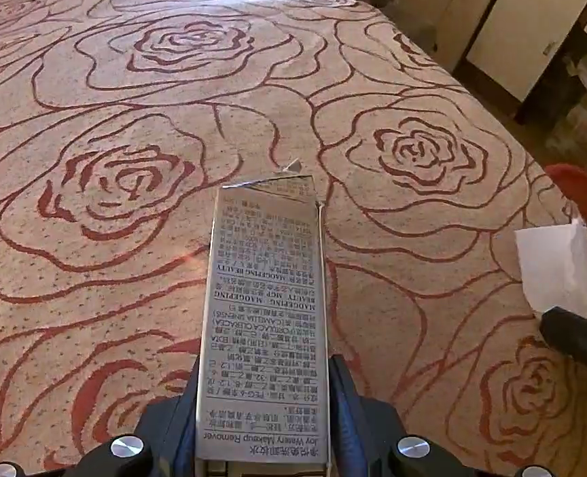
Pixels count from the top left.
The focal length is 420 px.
From the camera's viewpoint, the farther of point (x=5, y=132) and point (x=230, y=412) is point (x=5, y=132).
The camera sees point (x=366, y=301) at a depth of 6.1 in.
Between point (x=249, y=281) and point (x=390, y=270), the one that lies farther from the camera is point (x=390, y=270).
Seen from the camera, of point (x=393, y=250) and point (x=364, y=4) the further one is point (x=364, y=4).
The actual distance between point (x=364, y=4) and point (x=390, y=270) is close to 10.6 in.
